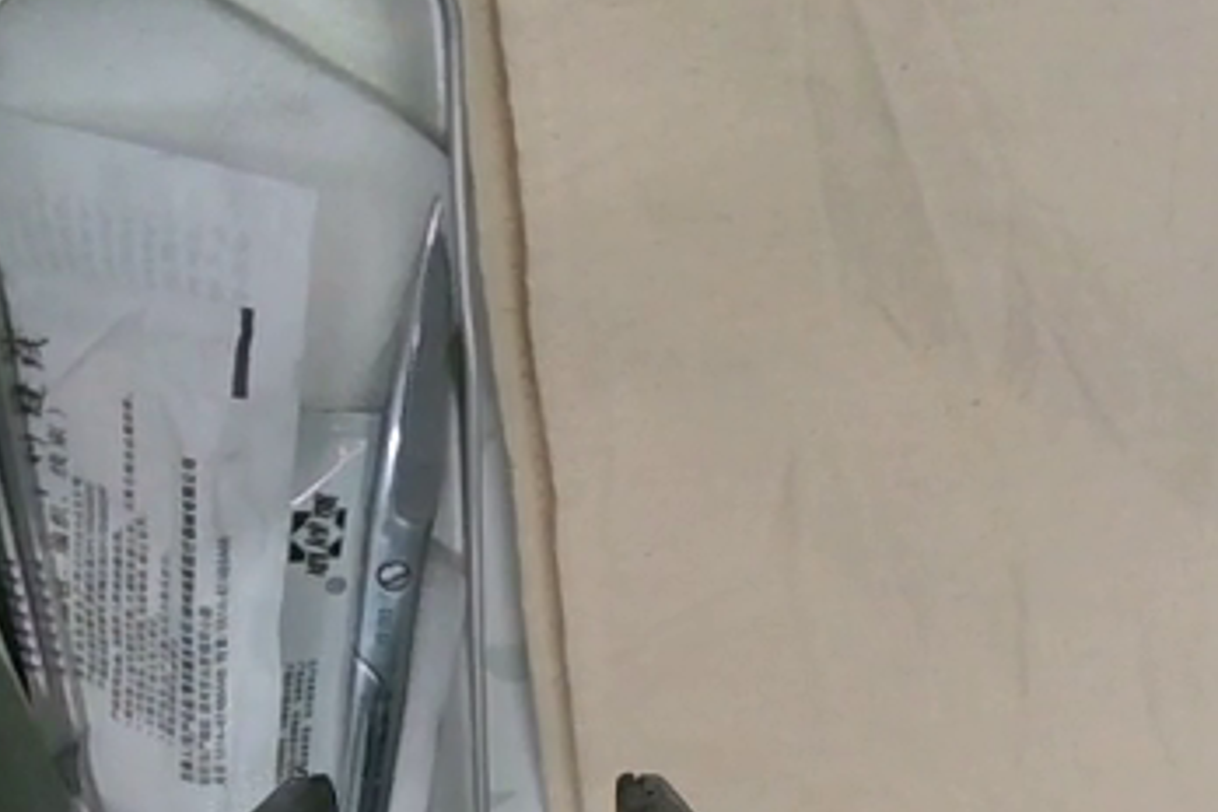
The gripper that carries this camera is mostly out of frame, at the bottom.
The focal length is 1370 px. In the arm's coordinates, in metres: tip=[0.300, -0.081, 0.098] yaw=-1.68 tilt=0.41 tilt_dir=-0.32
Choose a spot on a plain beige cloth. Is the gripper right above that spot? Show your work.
Plain beige cloth: at (1009, 89)
Where the gripper would land: (450, 499)
Offset right in the picture ≈ 0.084 m
Offset up in the picture ≈ 0.065 m
Picture right, in the arm's axes = (cos(yaw), sin(yaw)) = (cos(-1.68), sin(-1.68)) = (-0.109, -0.994)
Picture up, in the arm's axes = (-sin(yaw), cos(yaw)) = (0.994, -0.109)
Move = offset right · picture right + offset up · picture up = 0.084 · (-0.109, -0.994) + 0.065 · (0.994, -0.109) = (0.055, -0.091) m
Goal = tip + move = (0.300, -0.081) + (0.055, -0.091) = (0.355, -0.172) m
Length of the move = √(0.055² + (-0.091)²) = 0.106 m
Lined up (within 0.02 m)? 0.106 ≥ 0.02, so no
